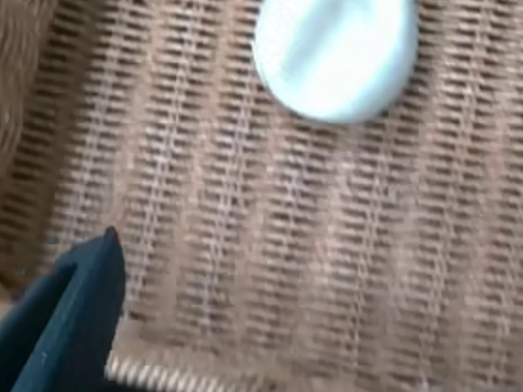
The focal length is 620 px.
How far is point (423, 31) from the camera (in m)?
0.25
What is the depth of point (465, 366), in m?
0.23
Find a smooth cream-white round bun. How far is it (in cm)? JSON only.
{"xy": [332, 48], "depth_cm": 21.8}
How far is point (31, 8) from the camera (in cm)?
23.6
